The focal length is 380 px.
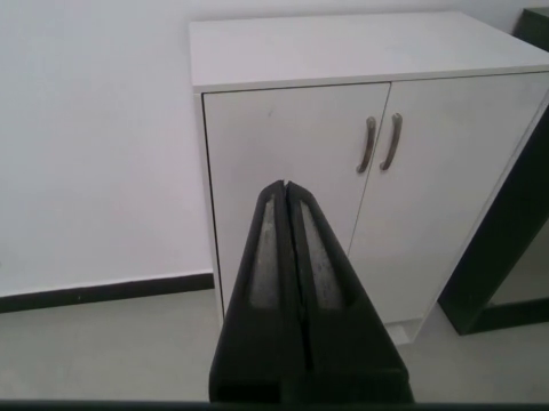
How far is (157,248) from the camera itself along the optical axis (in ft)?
3.774

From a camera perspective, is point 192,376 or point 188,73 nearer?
point 188,73

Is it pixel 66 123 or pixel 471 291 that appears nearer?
pixel 66 123

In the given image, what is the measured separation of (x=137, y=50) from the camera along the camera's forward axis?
0.770 m

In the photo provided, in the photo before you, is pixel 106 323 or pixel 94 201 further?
pixel 106 323

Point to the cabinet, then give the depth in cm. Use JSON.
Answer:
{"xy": [371, 171], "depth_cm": 68.7}

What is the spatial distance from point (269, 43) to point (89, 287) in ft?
3.203

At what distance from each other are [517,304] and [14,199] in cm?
149.7

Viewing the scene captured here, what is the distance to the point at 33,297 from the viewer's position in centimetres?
116.6

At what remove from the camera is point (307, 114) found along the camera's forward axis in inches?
22.68

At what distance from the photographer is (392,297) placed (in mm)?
1000

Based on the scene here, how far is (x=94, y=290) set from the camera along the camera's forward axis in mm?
1198

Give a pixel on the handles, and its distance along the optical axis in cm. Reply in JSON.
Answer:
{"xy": [368, 145], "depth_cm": 63.7}

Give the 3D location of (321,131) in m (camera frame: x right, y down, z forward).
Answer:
(0.075, -0.117, 0.604)

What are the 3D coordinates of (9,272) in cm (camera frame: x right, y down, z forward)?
(-80.9, 20.4, 109.3)

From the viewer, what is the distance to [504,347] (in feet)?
4.066

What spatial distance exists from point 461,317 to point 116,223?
3.597 ft

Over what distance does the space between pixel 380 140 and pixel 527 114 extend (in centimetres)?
26.9

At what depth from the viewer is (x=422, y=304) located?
1053 millimetres
